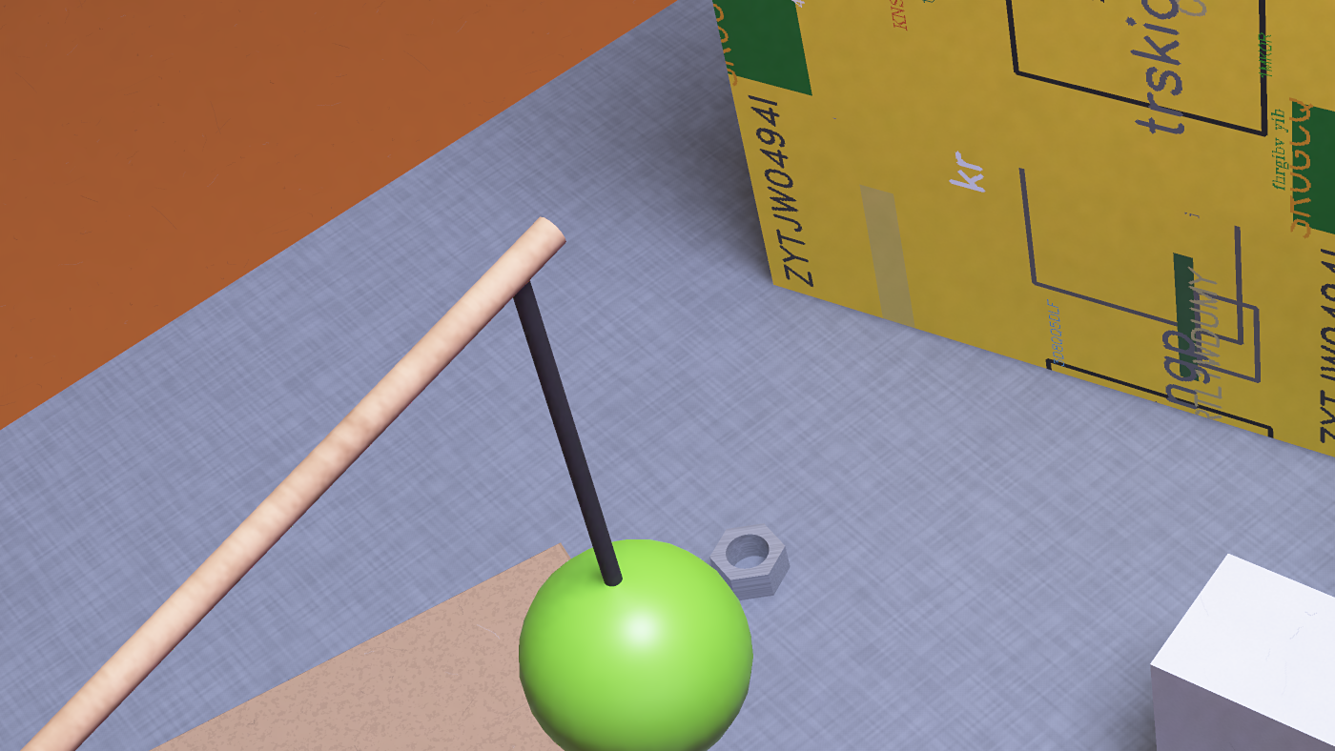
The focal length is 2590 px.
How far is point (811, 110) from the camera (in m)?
0.762
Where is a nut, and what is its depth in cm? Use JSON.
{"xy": [747, 547], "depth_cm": 75.9}
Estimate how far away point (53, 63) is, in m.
2.431
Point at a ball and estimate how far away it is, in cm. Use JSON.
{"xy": [636, 653], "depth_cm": 42.0}
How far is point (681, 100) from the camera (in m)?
0.908
